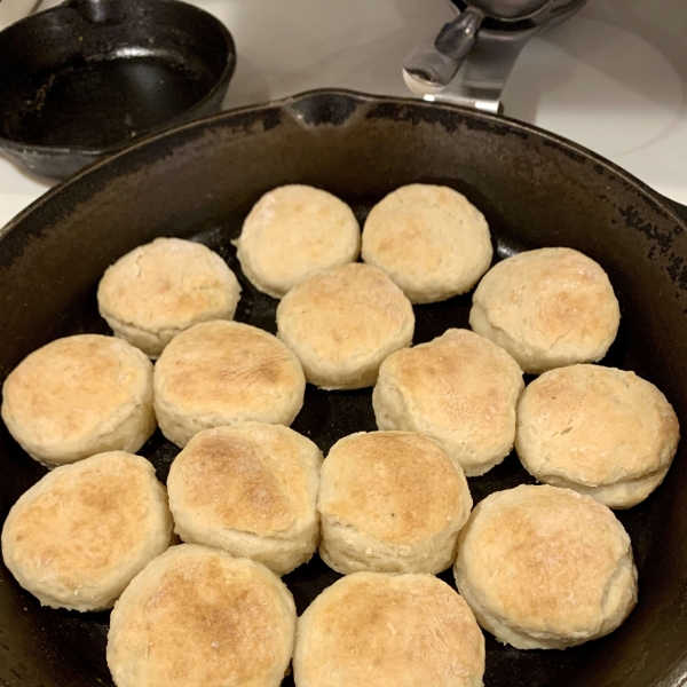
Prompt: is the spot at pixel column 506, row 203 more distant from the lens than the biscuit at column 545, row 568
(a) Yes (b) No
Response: a

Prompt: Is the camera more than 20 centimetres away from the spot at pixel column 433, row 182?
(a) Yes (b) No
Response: a

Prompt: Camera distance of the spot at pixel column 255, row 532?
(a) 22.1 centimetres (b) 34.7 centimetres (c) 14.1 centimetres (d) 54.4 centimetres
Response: b

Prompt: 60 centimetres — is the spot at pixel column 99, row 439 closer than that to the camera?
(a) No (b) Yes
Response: b

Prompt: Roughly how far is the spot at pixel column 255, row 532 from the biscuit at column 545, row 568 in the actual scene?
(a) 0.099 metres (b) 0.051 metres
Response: a

